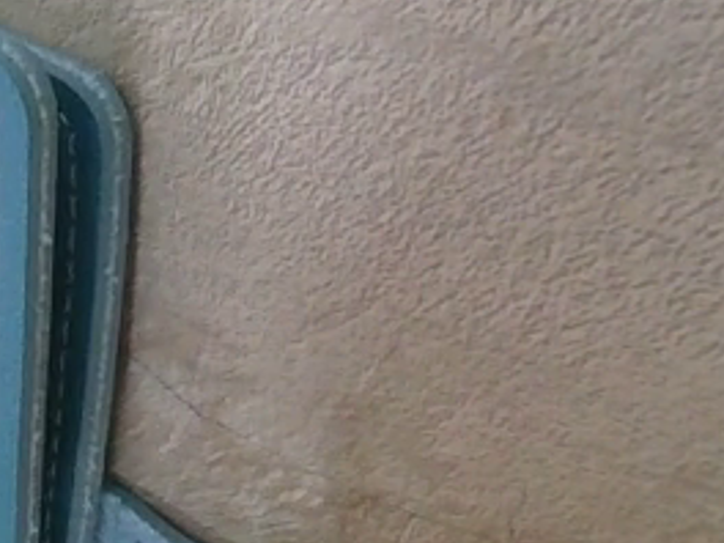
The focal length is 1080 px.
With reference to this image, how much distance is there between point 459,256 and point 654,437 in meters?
0.017

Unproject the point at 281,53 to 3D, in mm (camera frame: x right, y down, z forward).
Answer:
(-6, -15, 74)

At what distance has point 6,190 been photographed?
76 mm

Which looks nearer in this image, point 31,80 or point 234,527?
point 31,80

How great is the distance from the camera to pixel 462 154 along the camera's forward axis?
0.070 metres

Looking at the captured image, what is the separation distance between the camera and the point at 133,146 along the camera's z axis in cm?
8.5

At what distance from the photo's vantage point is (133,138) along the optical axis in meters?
0.084

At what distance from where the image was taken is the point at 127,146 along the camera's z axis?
0.082m

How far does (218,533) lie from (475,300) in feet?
0.128

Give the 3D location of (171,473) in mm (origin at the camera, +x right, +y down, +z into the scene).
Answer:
(-17, 18, 99)

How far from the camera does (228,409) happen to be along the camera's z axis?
0.091 metres

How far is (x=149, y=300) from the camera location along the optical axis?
9.1cm

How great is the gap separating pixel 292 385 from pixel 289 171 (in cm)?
1.8

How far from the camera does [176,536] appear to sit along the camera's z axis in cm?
10.0

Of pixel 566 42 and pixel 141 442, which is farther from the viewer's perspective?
pixel 141 442

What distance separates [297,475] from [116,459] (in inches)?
0.86

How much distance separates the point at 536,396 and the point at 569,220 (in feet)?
0.044

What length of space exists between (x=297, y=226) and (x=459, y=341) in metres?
0.015

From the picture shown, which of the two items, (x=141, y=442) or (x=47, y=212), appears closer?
(x=47, y=212)

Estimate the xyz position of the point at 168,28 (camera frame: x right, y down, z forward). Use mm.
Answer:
(-14, -18, 78)

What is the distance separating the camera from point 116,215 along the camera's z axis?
84 millimetres
